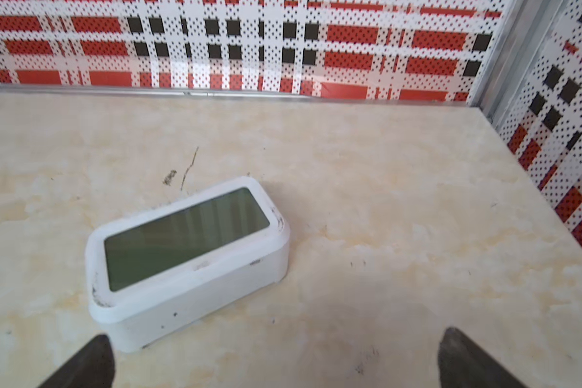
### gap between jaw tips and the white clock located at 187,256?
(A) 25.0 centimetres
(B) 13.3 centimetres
(B) 13.3 centimetres

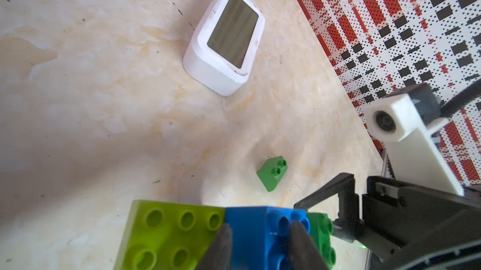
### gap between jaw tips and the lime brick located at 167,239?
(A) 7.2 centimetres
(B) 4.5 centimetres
(B) 4.5 centimetres

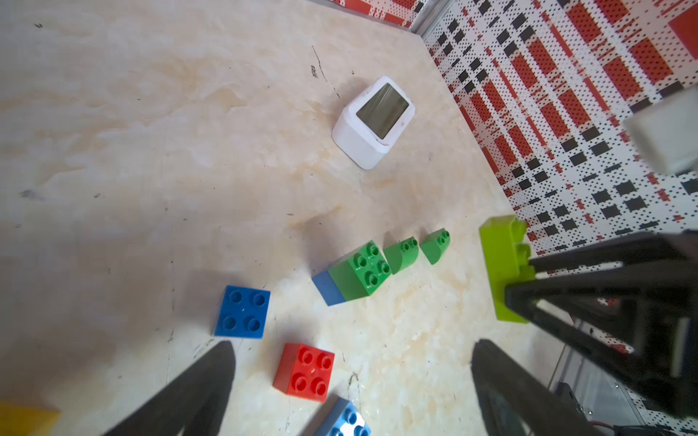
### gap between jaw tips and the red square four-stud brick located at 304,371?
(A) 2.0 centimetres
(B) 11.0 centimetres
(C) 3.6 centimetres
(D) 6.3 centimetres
(B) 11.0 centimetres

